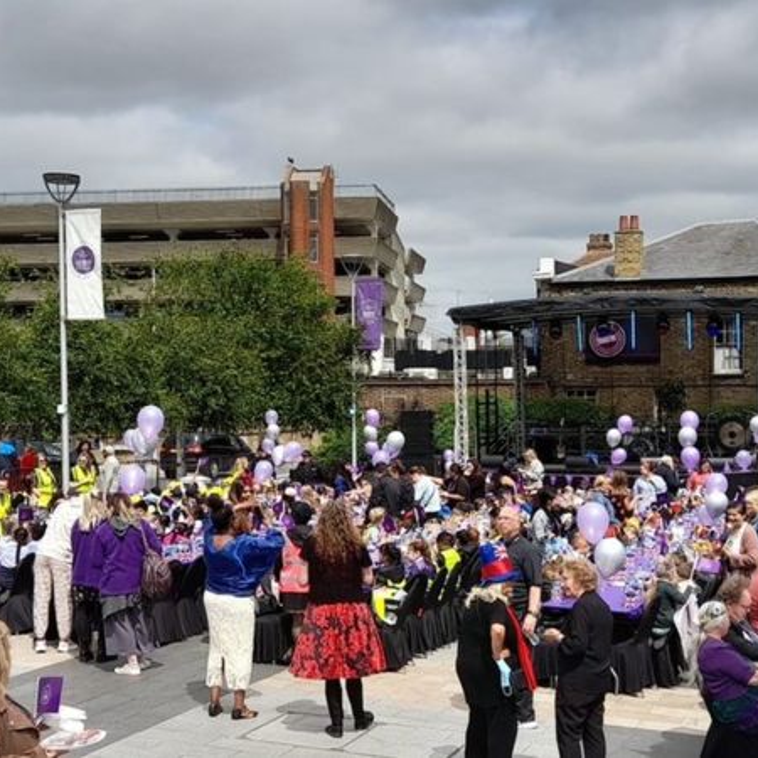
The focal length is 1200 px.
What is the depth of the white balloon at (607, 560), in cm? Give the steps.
Endpoints: (608, 536), (608, 578)
Physical span: about 31.0 cm
Span in the image = 578 - 536 = 42 px
Depth = focal length * physical span / span in the image = 1200 * 31.0 / 42 = 885.7 cm
